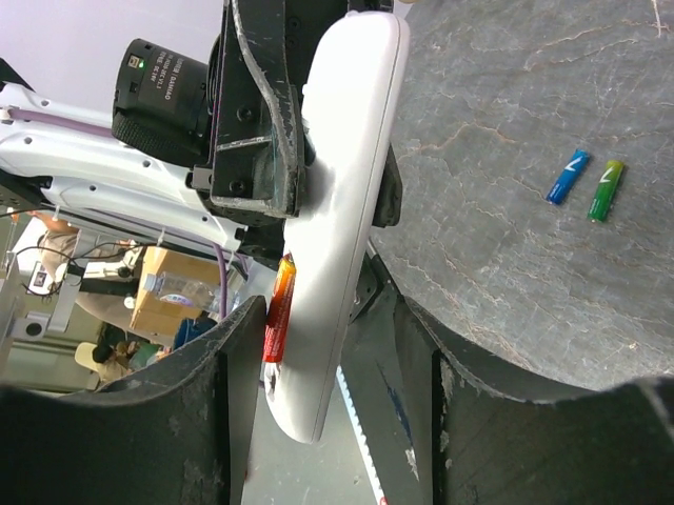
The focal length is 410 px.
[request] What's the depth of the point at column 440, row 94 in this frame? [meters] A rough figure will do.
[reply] 0.48
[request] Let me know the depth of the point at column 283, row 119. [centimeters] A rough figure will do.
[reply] 12
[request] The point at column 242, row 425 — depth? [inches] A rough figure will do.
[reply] 4
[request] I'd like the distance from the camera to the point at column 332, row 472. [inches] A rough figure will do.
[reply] 17
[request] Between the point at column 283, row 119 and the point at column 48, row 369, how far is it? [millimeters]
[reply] 5133
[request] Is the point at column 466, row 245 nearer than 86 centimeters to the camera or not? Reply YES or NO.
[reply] YES
